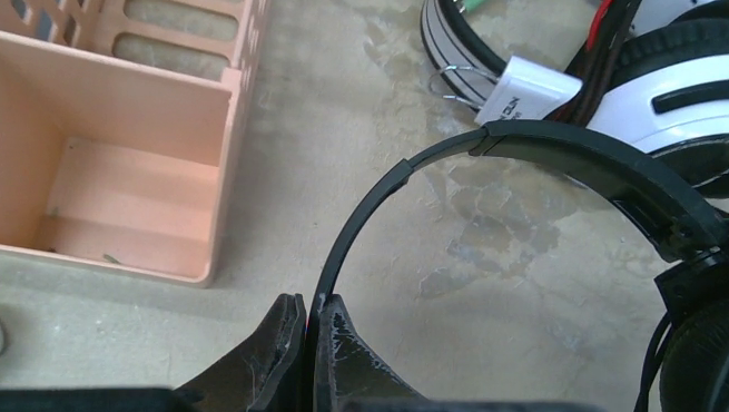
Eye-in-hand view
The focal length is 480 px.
<question>Which one's further back, point column 599, row 359 or point column 150, row 256? Answer in JSON.</question>
<answer>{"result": "point column 599, row 359"}</answer>
<question>Which one's further back, point column 650, row 114 or point column 552, row 37? Answer in JSON.</question>
<answer>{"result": "point column 552, row 37"}</answer>
<question>Which one's further back, point column 62, row 239 or point column 395, row 96? Answer in JSON.</question>
<answer>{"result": "point column 395, row 96"}</answer>
<question>dist point column 599, row 359 to point column 573, row 205 in centimetres? Roughly is fine. Answer in JSON.</question>
<answer>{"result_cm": 9}</answer>
<question>Estimate the real-world distance between point column 552, row 37 and point column 62, row 239. [centimetres] Roughly is fine. Answer in JSON.</question>
<answer>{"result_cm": 30}</answer>
<question>camera to point column 573, row 205 distance pls
[centimetres] Roughly is fine. Answer in JSON.</question>
<answer>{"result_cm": 29}</answer>
<question>Find the real distance, not the image one, between point column 150, row 256 and point column 395, row 96. [centimetres] Roughly is fine. Answer in JSON.</question>
<answer>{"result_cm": 16}</answer>
